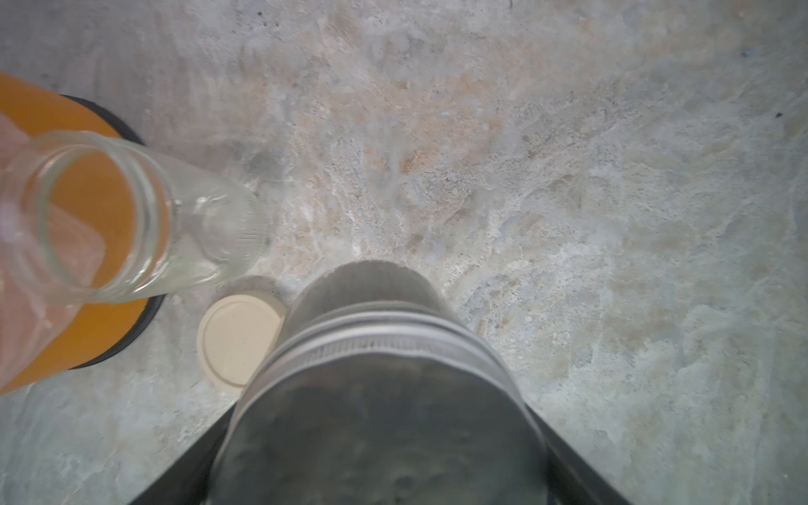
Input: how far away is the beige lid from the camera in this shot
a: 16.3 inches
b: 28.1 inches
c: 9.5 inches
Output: c
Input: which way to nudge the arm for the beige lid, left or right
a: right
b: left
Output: b
